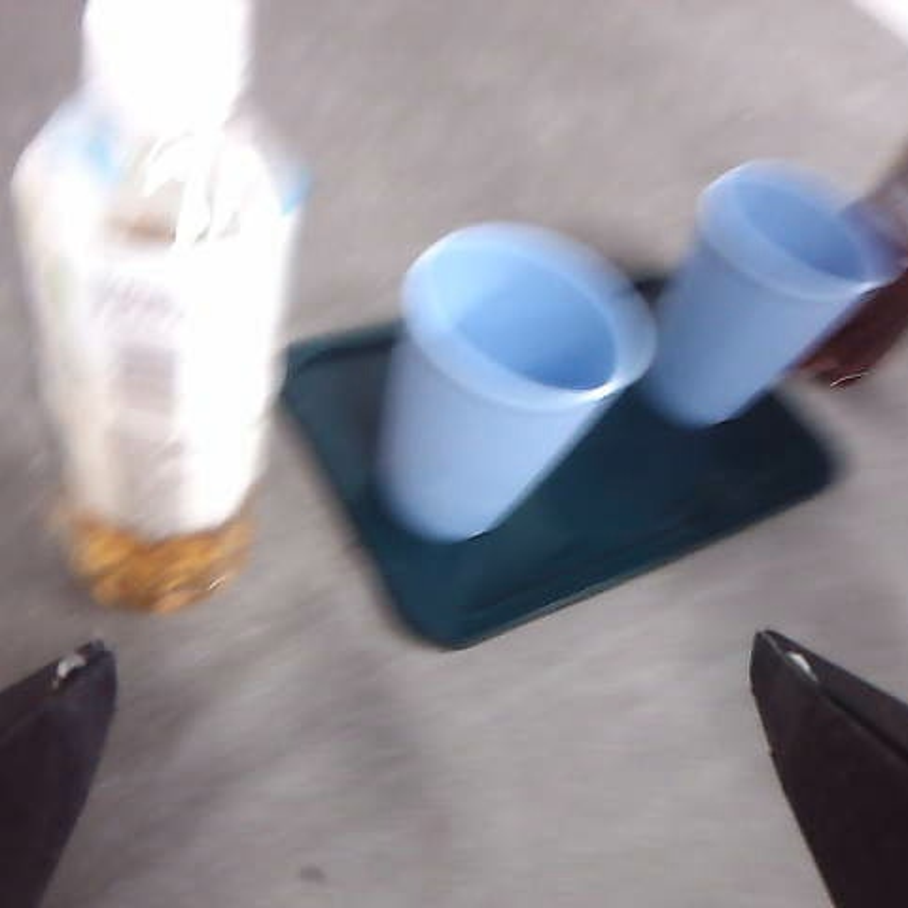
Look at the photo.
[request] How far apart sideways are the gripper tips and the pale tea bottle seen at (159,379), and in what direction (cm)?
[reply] left: 6.8
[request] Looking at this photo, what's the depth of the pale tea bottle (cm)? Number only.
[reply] 20.9
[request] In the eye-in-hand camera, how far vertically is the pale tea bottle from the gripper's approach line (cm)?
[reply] up: 1.5
